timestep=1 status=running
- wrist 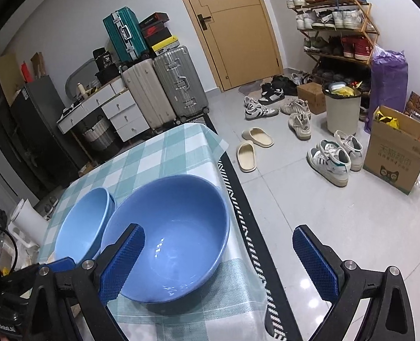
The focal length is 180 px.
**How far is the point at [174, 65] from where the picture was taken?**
1.66 meters

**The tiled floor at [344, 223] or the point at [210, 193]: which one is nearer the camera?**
the point at [210, 193]

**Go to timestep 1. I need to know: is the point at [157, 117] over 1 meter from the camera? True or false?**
true

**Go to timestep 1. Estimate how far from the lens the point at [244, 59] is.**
2.35 meters

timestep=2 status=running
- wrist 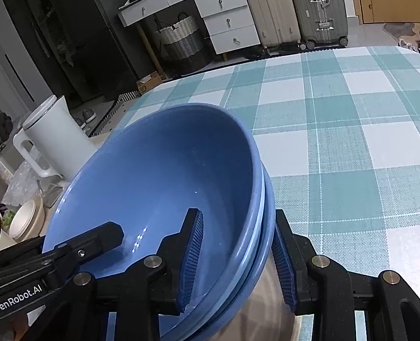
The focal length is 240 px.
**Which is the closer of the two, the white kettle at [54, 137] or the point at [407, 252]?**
the point at [407, 252]

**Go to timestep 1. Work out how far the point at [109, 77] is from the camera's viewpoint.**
1.61 meters

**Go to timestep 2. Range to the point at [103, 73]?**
2.23 meters

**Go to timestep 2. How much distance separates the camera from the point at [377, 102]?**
0.30 meters

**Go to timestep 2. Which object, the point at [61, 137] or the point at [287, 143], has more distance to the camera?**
the point at [61, 137]

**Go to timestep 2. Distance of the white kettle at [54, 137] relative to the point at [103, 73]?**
2.01 meters

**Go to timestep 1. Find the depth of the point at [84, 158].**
2.19 meters

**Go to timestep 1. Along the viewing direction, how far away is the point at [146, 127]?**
2.07 meters

